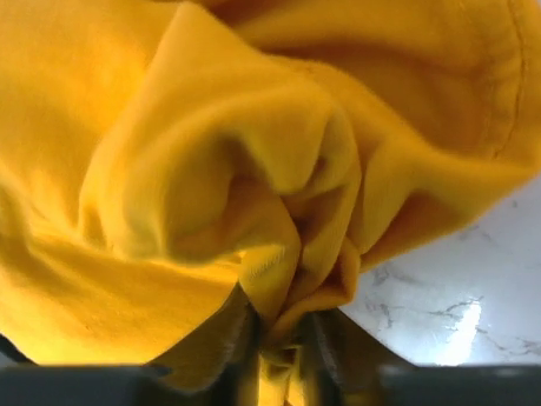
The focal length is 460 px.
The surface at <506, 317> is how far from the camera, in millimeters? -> Maybe 118 millimeters.
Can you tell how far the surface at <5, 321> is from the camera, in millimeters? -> 195 millimeters or so.
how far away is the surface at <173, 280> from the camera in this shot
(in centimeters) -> I'd estimate 15.6 centimeters.
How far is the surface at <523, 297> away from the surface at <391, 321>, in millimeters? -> Best guess: 40 millimeters.
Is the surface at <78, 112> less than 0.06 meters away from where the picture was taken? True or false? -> False.
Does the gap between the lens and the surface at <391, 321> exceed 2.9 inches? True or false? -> True.
